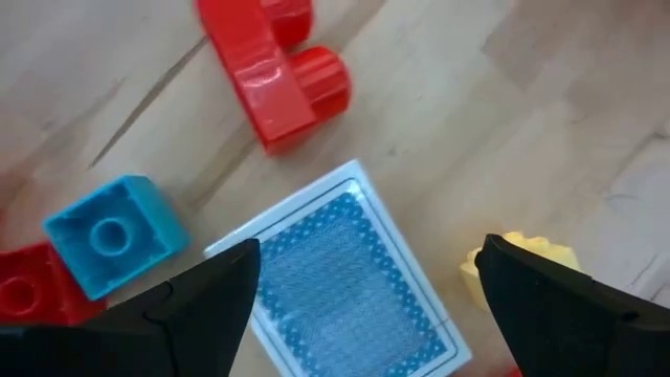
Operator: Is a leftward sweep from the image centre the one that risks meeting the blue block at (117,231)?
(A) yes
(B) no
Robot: A
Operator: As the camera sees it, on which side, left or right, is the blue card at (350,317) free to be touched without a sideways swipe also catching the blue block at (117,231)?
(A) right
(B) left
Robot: A
